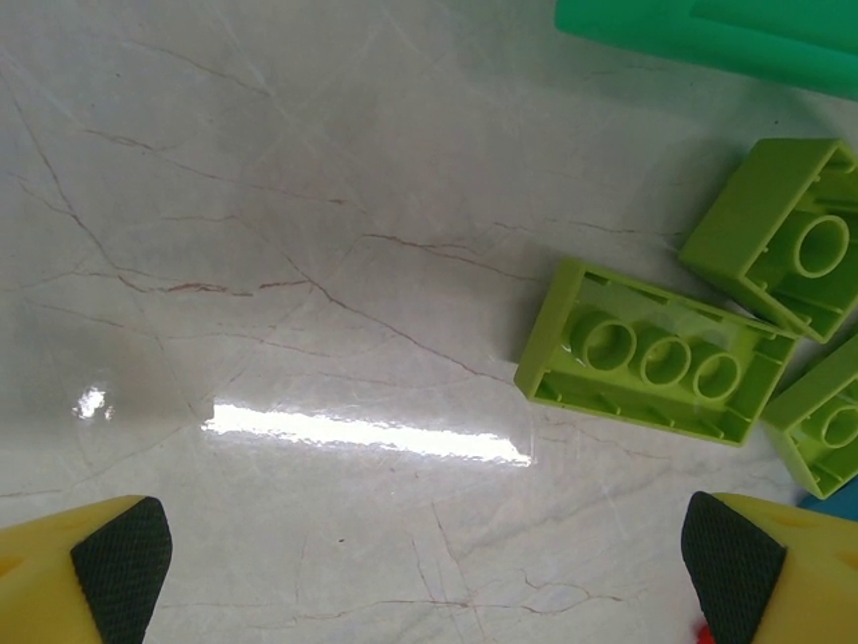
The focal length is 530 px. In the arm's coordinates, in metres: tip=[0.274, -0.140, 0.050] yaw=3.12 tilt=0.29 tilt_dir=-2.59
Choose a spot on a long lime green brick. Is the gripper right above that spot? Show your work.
Long lime green brick: at (621, 348)
Where the gripper would land: (388, 430)
Error right in the image ≈ 0.052 m
Error up in the image ≈ 0.020 m
Image right, in the arm's axes = (cos(yaw), sin(yaw)) = (cos(3.12), sin(3.12)) = (-1.000, 0.022)
Image up, in the arm's axes = (-sin(yaw), cos(yaw)) = (-0.022, -1.000)
Move = error right * image right + error up * image up = 0.052 * (-1.000, 0.022) + 0.020 * (-0.022, -1.000) = (-0.052, -0.019) m
Goal = tip + move = (0.274, -0.140) + (-0.052, -0.019) = (0.222, -0.159) m
Distance to move = sqrt((-0.052)^2 + (-0.019)^2) = 0.055 m
Lined up (within 0.02 m)? 0.055 >= 0.02, so no
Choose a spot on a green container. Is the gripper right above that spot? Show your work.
Green container: at (799, 43)
Where the gripper would land: (388, 430)
Error right in the image ≈ 0.060 m
Error up in the image ≈ 0.078 m
Image right, in the arm's axes = (cos(yaw), sin(yaw)) = (cos(3.12), sin(3.12)) = (-1.000, 0.022)
Image up, in the arm's axes = (-sin(yaw), cos(yaw)) = (-0.022, -1.000)
Move = error right * image right + error up * image up = 0.060 * (-1.000, 0.022) + 0.078 * (-0.022, -1.000) = (-0.062, -0.077) m
Goal = tip + move = (0.274, -0.140) + (-0.062, -0.077) = (0.212, -0.217) m
Distance to move = sqrt((-0.062)^2 + (-0.077)^2) = 0.099 m
Lined up (within 0.02 m)? 0.099 >= 0.02, so no
